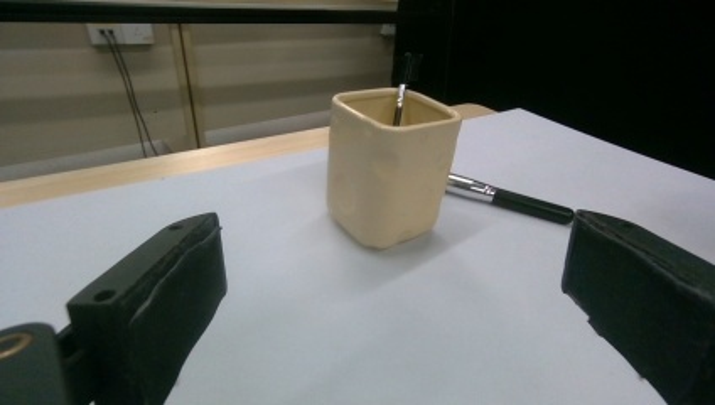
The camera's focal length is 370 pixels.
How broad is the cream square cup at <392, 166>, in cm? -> 9.6 cm
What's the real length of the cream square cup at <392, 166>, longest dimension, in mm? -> 141 mm
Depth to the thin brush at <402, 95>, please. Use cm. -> 30.9 cm
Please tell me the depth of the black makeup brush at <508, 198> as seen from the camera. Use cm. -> 36.7 cm
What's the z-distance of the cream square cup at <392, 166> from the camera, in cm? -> 25.1 cm
